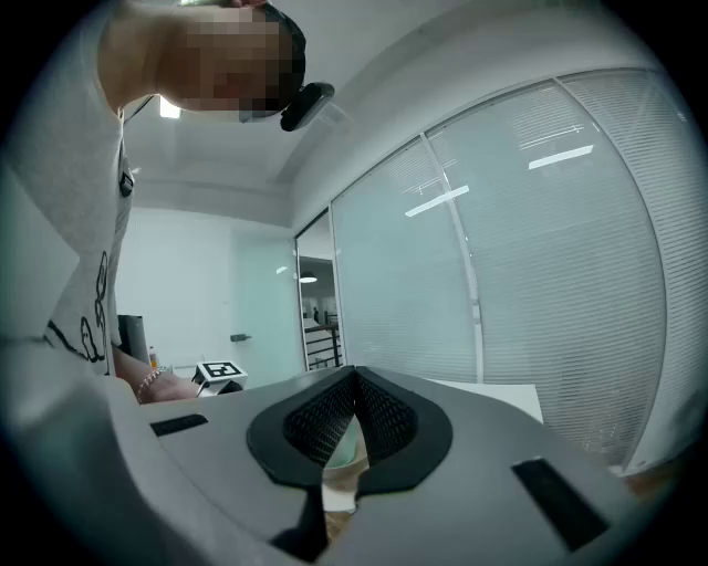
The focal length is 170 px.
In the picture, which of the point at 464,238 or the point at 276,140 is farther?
the point at 276,140

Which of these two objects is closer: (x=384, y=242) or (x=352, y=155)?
(x=384, y=242)

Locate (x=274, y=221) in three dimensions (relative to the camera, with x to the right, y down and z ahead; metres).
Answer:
(-1.122, -0.878, 2.157)

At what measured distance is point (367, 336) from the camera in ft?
4.309

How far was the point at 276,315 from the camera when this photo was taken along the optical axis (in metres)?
1.973

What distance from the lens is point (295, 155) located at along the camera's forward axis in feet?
6.598

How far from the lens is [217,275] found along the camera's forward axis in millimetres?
1590

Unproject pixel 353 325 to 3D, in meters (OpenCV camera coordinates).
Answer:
(-0.009, 0.366, 1.436)

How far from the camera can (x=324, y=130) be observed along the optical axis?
5.726ft

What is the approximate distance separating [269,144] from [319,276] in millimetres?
2021

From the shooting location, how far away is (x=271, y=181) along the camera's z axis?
86.39 inches

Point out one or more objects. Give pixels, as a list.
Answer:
- bowl [345, 448]

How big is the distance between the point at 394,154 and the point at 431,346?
1.433 m

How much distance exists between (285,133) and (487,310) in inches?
106.38

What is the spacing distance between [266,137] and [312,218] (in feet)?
4.402

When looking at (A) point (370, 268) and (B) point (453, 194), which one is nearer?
(B) point (453, 194)

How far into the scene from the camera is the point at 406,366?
1054mm

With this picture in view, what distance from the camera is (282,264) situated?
2.150 metres
